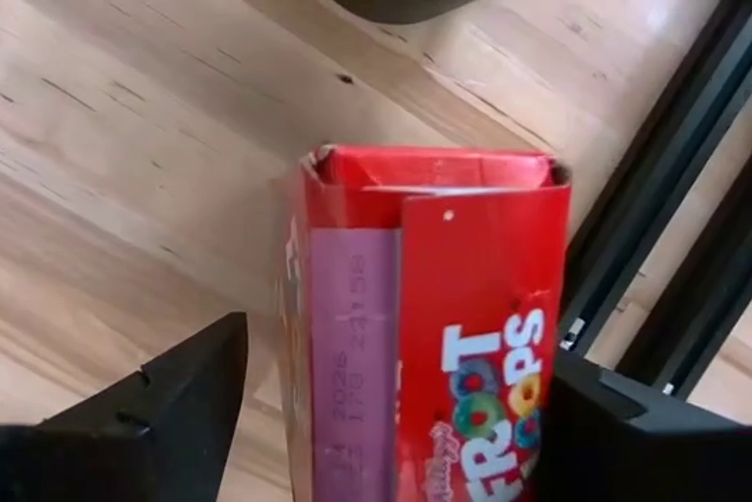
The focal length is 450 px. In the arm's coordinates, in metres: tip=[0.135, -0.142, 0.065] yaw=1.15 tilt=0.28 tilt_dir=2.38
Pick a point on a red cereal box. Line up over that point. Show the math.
Red cereal box: at (422, 269)
Spot straight below the gripper: (362, 329)
Offset right in the picture: about -0.001 m
Offset up in the picture: about 0.020 m
Picture right, in the arm's axes = (cos(yaw), sin(yaw)) = (cos(1.15), sin(1.15)) = (0.408, 0.913)
Picture up, in the arm's axes = (-sin(yaw), cos(yaw)) = (-0.913, 0.408)
Move = offset right * picture right + offset up * picture up = -0.001 * (0.408, 0.913) + 0.020 * (-0.913, 0.408) = (-0.019, 0.007) m
Target = tip + move = (0.135, -0.142) + (-0.019, 0.007) = (0.116, -0.135) m
Distance to move = sqrt((-0.019)^2 + 0.007^2) = 0.02025 m
Lined up before moving (within 0.02 m)? 0.02025 >= 0.02, so no
